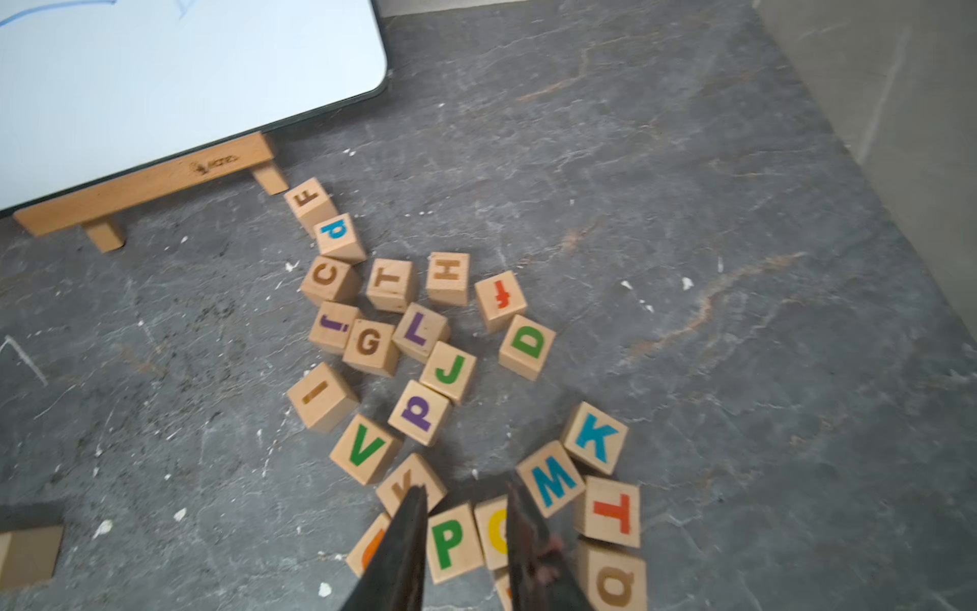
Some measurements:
the wooden stand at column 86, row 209 vertical offset from gripper line, gripper frame = Up 3.2cm.
end effector to the wooden stand axial = 20.6cm.
the wooden stand sideways distance from gripper = Left 30.3cm.
